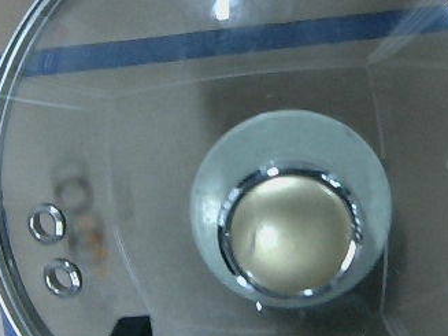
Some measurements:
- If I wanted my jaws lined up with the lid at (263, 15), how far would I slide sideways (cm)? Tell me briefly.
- 2.4 centimetres left to line up with the lid at (263, 15).
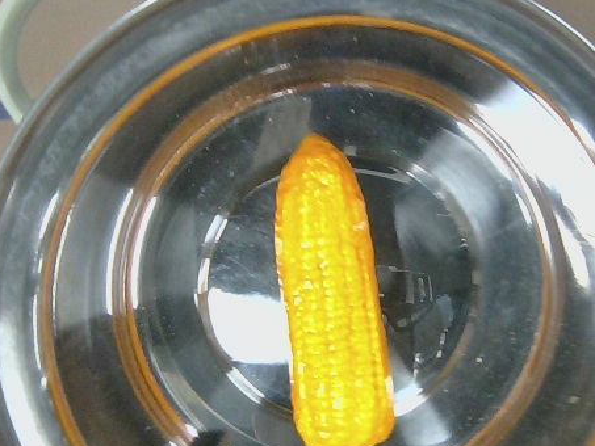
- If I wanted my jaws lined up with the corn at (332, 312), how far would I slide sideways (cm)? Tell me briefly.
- 2.7 centimetres left to line up with the corn at (332, 312).
